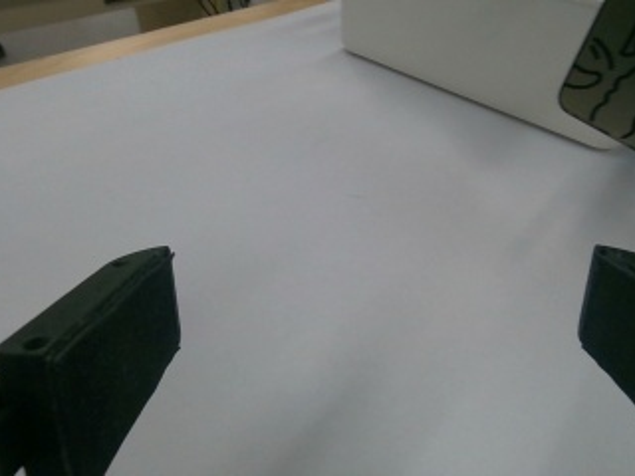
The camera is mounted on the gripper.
What's farther from the viewpoint: point <320, 84> or point <201, 256>? point <320, 84>
Of point <465, 211> and point <447, 296>, which sits deeper in the scene? point <465, 211>
Point <247, 225> and point <465, 211>: distance, in cm? 12.8
Find the distance between point <247, 225> and the camera. In cm, please. 24.0
I'm checking: point <473, 254> further than 45 cm from the camera? No
Camera-to-point <530, 149> range, in cm? 30.4
